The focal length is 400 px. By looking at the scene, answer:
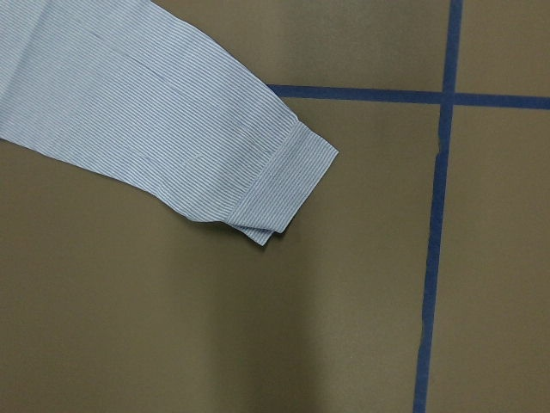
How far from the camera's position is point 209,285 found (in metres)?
0.341

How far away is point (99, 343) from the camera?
0.352m

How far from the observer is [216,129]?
34.0 cm

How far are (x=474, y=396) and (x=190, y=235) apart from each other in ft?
0.873

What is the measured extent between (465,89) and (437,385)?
0.238 meters

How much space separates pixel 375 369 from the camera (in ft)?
1.062

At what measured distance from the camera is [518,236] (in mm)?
312

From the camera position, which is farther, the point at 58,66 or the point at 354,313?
the point at 58,66

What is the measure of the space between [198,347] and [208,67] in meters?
0.239

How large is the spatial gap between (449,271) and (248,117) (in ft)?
0.677

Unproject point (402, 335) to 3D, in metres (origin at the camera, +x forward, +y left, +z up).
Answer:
(0.322, -0.102, -0.105)

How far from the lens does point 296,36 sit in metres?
0.334

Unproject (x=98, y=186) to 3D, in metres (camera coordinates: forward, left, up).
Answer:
(0.354, 0.158, 0.017)

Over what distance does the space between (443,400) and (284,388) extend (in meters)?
0.128

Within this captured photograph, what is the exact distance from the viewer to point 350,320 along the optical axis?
12.86 inches

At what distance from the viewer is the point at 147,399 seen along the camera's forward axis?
34.6 centimetres

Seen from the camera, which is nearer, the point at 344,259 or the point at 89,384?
the point at 344,259

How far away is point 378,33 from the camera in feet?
1.069

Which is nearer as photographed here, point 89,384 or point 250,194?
point 250,194

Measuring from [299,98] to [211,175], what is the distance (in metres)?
0.098

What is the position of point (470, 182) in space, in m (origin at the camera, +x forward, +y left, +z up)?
(0.317, -0.155, 0.018)
